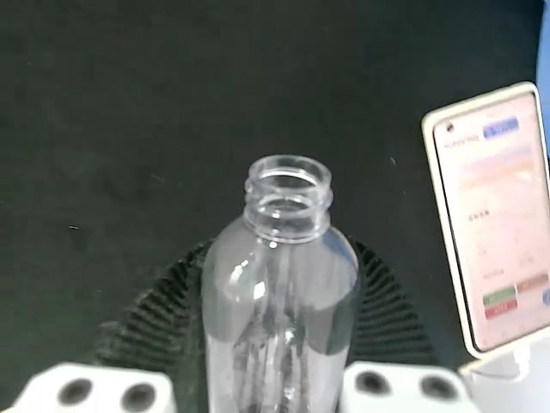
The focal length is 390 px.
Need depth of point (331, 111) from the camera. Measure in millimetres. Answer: 216 millimetres
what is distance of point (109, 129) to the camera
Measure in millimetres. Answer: 201 millimetres
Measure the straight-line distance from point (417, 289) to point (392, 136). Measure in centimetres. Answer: 9.6 centimetres
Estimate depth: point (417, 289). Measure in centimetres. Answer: 24.2 centimetres
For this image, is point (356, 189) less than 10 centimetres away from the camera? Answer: no
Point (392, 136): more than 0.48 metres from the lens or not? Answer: no
